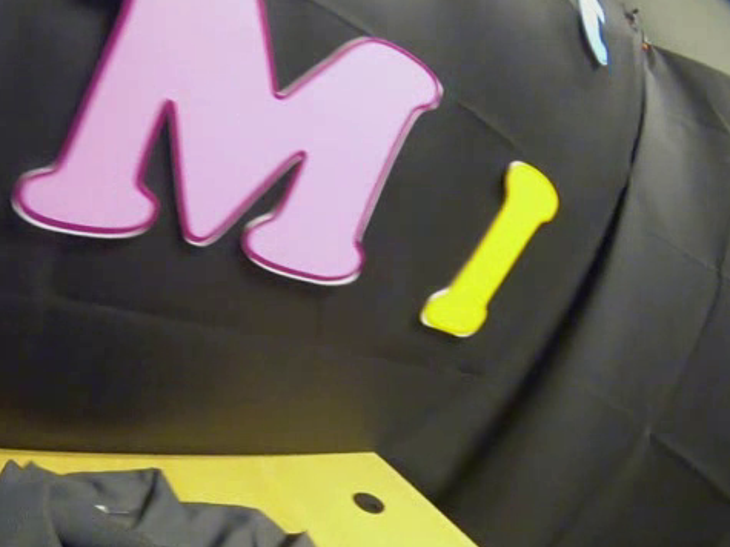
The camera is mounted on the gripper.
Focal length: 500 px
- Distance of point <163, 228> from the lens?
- Looks like 40.0 cm.
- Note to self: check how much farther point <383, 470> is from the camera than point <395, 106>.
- Something like 29.3 cm.
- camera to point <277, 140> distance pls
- About 42.7 cm.
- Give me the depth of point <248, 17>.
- 36.1 cm, roughly.
